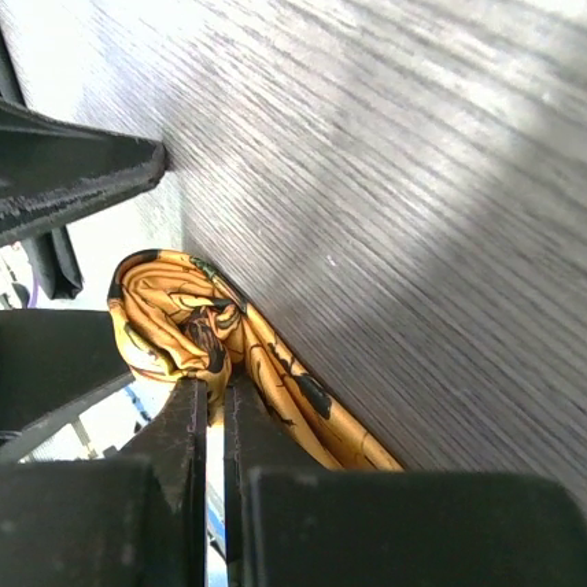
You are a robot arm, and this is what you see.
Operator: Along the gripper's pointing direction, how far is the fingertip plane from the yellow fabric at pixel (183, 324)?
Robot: About 0.8 cm.
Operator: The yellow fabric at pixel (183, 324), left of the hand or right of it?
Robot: Left.
